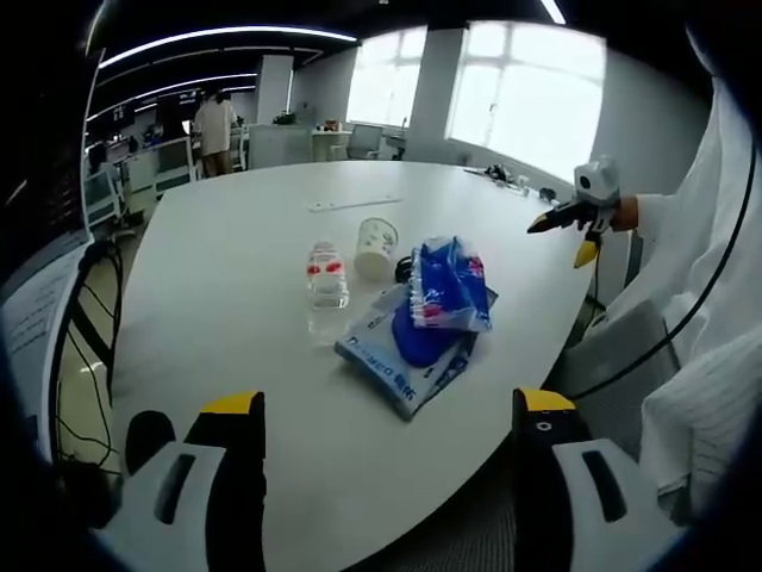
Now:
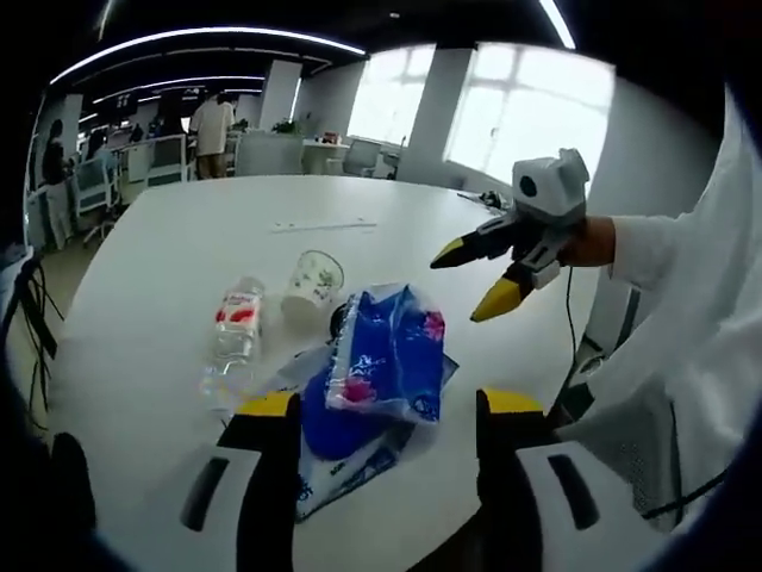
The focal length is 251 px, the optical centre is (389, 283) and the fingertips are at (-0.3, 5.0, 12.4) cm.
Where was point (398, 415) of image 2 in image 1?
[466, 326]
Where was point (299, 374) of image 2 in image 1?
[386, 307]
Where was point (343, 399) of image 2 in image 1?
[425, 319]
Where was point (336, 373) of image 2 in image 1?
[415, 302]
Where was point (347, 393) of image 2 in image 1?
[426, 315]
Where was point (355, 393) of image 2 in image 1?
[432, 314]
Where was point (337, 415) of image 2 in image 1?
[422, 332]
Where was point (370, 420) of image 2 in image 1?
[446, 332]
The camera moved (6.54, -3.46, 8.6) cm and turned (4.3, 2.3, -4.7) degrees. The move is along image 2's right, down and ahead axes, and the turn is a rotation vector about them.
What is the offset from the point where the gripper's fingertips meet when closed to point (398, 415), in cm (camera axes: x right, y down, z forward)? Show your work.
Same point in image 1: (466, 326)
Lens distortion: too large to triangulate
Depth ≈ 18.2 cm
Right of the camera ≈ 0.8 cm
Down from the camera ≈ 10.5 cm
Offset = (right, down, depth) - fingertips = (0.8, 10.5, 18.2) - (-0.3, 5.0, 12.4) = (1.1, 5.5, 5.8) cm
Between the fingers? no
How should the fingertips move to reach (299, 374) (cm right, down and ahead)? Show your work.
Same point in image 1: (386, 307)
Lens distortion: too large to triangulate
Depth ≈ 21.0 cm
Right of the camera ≈ -8.2 cm
Down from the camera ≈ 8.4 cm
Offset = (right, down, depth) - fingertips = (-8.2, 8.4, 21.0) - (-0.3, 5.0, 12.4) = (-7.9, 3.4, 8.6) cm
Between the fingers? no
